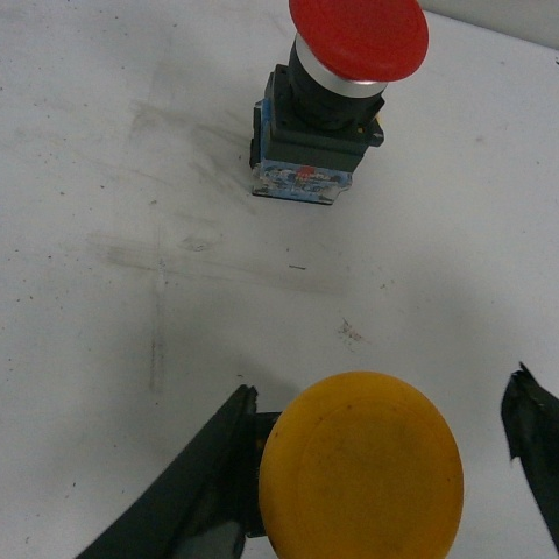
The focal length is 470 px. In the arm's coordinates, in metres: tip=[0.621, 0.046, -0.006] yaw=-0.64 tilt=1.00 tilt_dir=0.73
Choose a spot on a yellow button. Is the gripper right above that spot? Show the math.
Yellow button: pixel (361, 466)
Going straight down, the gripper lands at: (361, 389)
Offset right in the image ≈ -0.007 m
Offset up in the image ≈ -0.016 m
Image right, in the arm's axes = (cos(yaw), sin(yaw)) = (cos(-0.64), sin(-0.64)) = (0.802, -0.597)
Image up, in the arm's axes = (-sin(yaw), cos(yaw)) = (0.597, 0.802)
Move = offset right * image right + offset up * image up = -0.007 * (0.802, -0.597) + (-0.016) * (0.597, 0.802) = (-0.015, -0.009) m
New position = tip + move = (0.621, 0.046) + (-0.015, -0.009) = (0.606, 0.037) m
Distance to move = sqrt((-0.015)^2 + (-0.009)^2) = 0.017 m
Lined up (within 0.02 m)? 0.017 < 0.02, so yes
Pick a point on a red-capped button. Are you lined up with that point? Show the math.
Red-capped button: pixel (347, 70)
Going straight down, the gripper lands at: (361, 389)
Offset right in the image ≈ -0.009 m
Offset up in the image ≈ 0.076 m
Image right, in the arm's axes = (cos(yaw), sin(yaw)) = (cos(-0.64), sin(-0.64)) = (0.802, -0.597)
Image up, in the arm's axes = (-sin(yaw), cos(yaw)) = (0.597, 0.802)
Move = offset right * image right + offset up * image up = -0.009 * (0.802, -0.597) + 0.076 * (0.597, 0.802) = (0.038, 0.066) m
New position = tip + move = (0.621, 0.046) + (0.038, 0.066) = (0.659, 0.112) m
Distance to move = sqrt(0.038^2 + 0.066^2) = 0.076 m
Lined up (within 0.02 m)? 0.076 >= 0.02, so no
